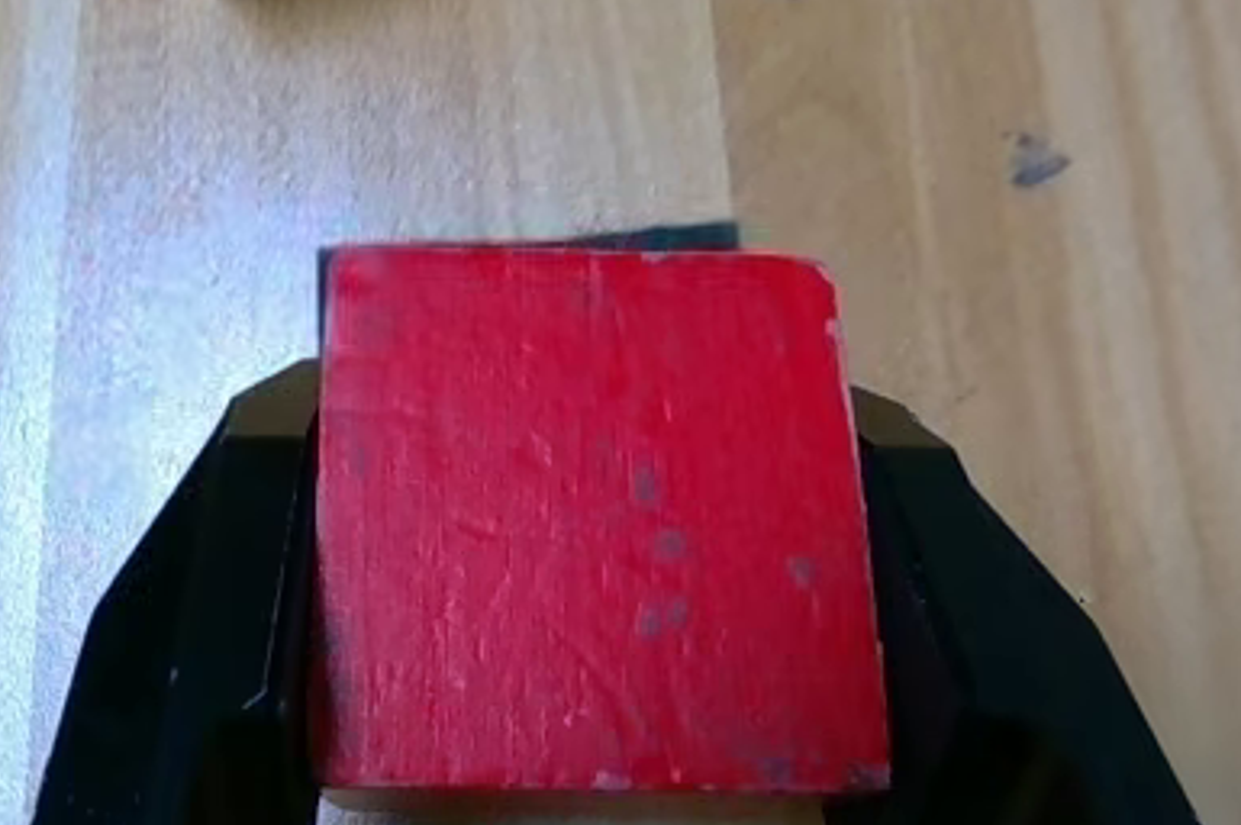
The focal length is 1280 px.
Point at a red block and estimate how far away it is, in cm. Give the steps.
Position in the image: (588, 514)
Opposite edges: (317, 518), (865, 518)
Span in the image = 865 - 317 = 548 px
Physical span ≈ 4.5 cm
Depth = focal length × physical span / span in the image = 1280 × 4.5 / 548 = 10.5 cm
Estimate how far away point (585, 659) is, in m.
0.10
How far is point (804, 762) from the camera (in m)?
0.10
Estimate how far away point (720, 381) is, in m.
0.11
